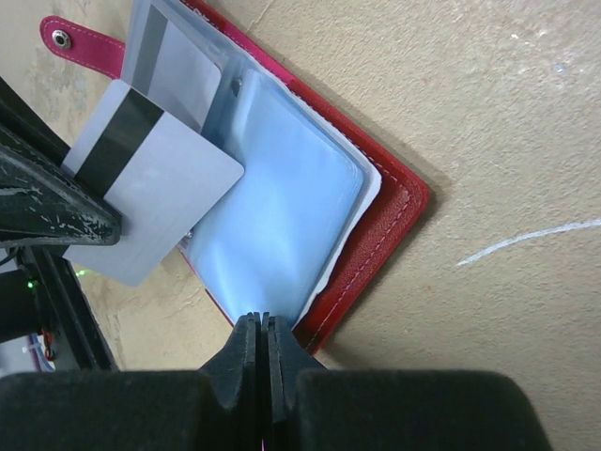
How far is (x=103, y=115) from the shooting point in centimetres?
13.3

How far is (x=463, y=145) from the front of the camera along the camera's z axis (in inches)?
4.05

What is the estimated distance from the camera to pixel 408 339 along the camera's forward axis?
123mm

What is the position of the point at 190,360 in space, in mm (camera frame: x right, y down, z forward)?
(-60, 73, 216)

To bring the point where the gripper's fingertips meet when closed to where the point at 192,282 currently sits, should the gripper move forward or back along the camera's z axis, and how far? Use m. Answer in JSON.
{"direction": "forward", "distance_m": 0.053}

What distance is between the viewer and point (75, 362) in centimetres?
31.7

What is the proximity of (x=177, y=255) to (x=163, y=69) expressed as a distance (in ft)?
0.297

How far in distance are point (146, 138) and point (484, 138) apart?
0.106m

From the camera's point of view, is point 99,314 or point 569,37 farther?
point 99,314

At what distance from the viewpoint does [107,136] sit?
0.451ft

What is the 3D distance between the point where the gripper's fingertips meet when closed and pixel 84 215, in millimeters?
75

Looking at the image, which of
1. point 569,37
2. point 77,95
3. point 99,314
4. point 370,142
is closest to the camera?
point 569,37

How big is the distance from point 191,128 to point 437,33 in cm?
9.3

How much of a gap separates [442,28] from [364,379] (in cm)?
9.5

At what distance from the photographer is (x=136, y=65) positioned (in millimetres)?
167

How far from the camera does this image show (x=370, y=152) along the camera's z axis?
118 mm

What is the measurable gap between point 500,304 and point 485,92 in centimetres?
5.1

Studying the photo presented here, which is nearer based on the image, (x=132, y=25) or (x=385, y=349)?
(x=385, y=349)

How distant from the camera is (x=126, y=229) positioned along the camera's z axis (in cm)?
16.3

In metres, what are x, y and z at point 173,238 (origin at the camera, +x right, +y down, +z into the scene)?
(-0.054, 0.005, 0.169)

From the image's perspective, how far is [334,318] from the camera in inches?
5.25

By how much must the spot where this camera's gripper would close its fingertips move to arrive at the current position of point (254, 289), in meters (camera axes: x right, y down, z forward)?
(-0.004, -0.004, 0.007)

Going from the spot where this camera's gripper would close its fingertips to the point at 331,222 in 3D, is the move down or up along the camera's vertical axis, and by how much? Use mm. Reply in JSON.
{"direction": "up", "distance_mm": 29}

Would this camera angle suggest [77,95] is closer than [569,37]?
No

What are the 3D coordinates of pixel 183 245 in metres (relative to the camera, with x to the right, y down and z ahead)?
(-0.054, 0.009, 0.184)

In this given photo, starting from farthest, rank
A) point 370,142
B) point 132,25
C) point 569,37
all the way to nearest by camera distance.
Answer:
point 132,25 > point 370,142 > point 569,37
